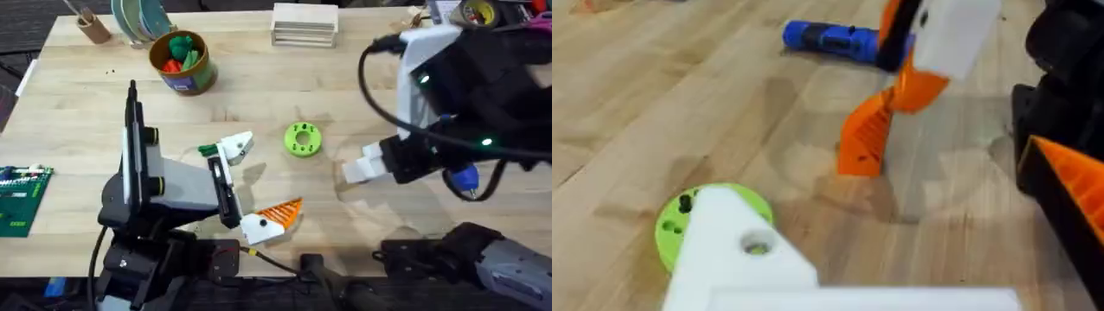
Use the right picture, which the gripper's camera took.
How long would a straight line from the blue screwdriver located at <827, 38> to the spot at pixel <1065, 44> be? ~279 millimetres
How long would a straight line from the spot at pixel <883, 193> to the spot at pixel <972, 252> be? ~88 millimetres
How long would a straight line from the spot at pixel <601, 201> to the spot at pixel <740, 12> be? ~407 millimetres
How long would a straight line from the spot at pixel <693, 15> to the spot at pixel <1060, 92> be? ~500 millimetres
